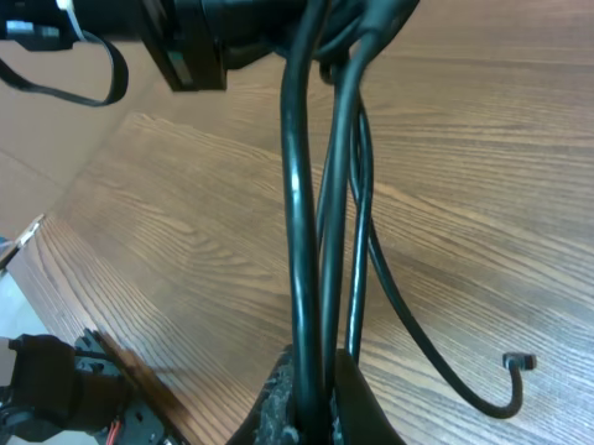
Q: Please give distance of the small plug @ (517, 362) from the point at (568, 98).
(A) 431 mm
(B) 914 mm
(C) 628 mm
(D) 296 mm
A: (D) 296 mm
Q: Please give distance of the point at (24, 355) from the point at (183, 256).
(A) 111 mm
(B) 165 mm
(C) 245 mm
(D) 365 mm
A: (C) 245 mm
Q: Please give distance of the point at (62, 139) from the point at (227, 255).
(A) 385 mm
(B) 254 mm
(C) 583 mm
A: (C) 583 mm
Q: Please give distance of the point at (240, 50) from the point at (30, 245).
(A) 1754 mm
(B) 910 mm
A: (B) 910 mm
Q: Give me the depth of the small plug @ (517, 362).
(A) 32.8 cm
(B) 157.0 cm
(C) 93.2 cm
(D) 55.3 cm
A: (A) 32.8 cm
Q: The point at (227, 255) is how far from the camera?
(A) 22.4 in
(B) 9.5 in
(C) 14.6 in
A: (A) 22.4 in
